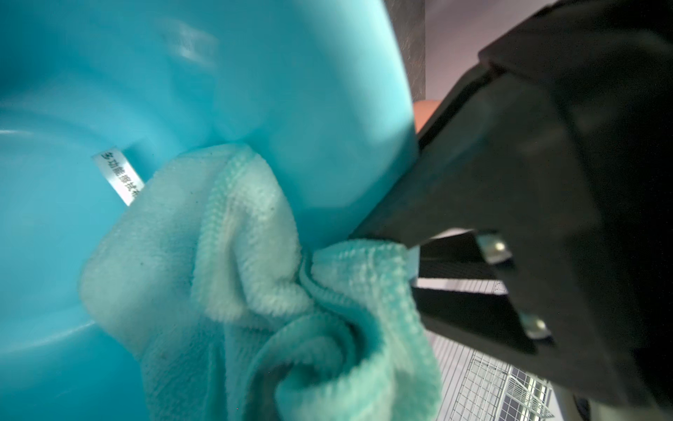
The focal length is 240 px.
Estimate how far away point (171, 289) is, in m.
0.106
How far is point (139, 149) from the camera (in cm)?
13.4
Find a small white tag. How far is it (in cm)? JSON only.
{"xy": [118, 178], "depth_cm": 13.6}
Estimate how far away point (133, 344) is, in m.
0.107
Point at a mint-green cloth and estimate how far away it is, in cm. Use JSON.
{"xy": [174, 262], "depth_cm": 10.6}
